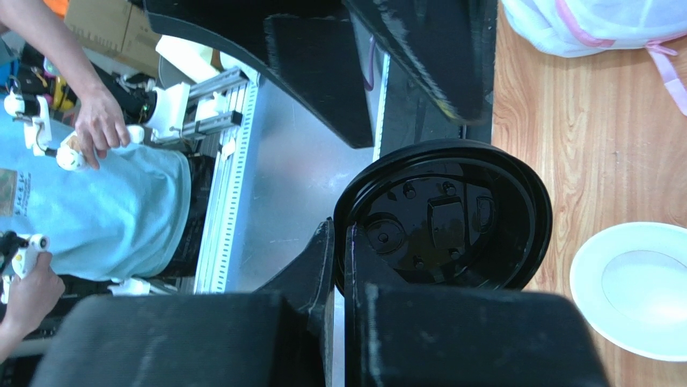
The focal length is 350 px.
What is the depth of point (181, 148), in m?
0.962
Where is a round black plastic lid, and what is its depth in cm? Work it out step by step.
Location: (447, 202)
Opposite edges: (334, 216), (551, 213)
Span in the image = √((551 − 334)² + (216 − 213)²) = 217 px
Physical span ≈ 8.6 cm
Depth = focal length × physical span / span in the image = 350 × 8.6 / 217 = 13.9 cm
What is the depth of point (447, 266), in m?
0.156
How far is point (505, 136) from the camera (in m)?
0.401
